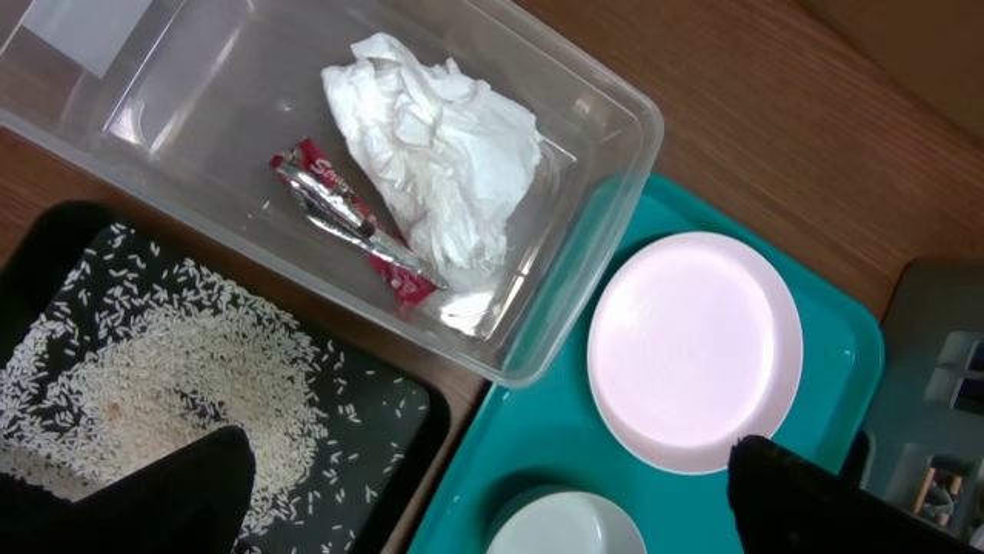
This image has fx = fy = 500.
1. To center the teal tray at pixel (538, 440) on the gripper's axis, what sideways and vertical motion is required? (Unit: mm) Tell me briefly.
The gripper should go 34mm to the right and 204mm down.
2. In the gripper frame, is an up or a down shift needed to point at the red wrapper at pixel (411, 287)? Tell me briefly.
Move down.
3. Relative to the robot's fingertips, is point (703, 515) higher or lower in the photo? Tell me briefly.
Point (703, 515) is lower in the photo.
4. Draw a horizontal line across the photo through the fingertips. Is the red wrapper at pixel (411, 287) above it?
Yes.
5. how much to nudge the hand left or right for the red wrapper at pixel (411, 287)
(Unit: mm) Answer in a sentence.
The off-center distance of the red wrapper at pixel (411, 287) from the gripper centerline is 57mm to the left.
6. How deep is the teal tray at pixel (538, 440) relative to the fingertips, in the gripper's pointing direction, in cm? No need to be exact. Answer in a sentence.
The forward distance from the fingertips along the tool axis to the teal tray at pixel (538, 440) is 21cm.
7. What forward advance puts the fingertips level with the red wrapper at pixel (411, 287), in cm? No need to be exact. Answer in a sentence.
The forward offset of the red wrapper at pixel (411, 287) from the gripper's fingertips along the approach axis is 23cm.
